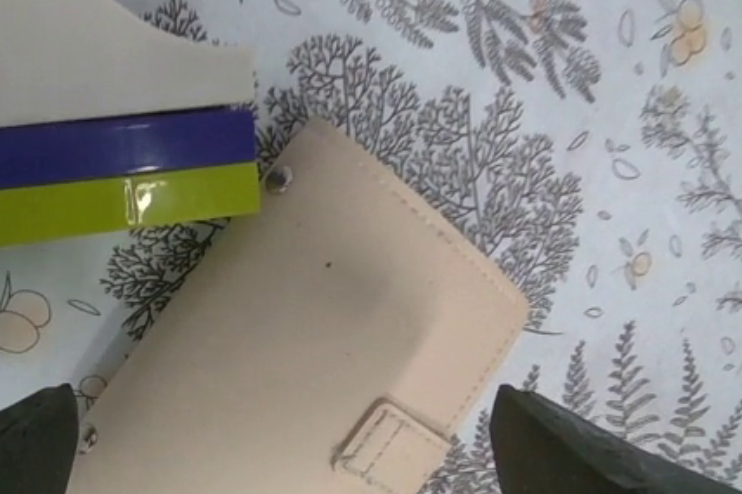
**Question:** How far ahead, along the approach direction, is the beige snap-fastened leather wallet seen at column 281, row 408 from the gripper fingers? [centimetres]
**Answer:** Approx. 1.3 cm

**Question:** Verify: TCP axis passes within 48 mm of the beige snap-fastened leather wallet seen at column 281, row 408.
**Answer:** Yes

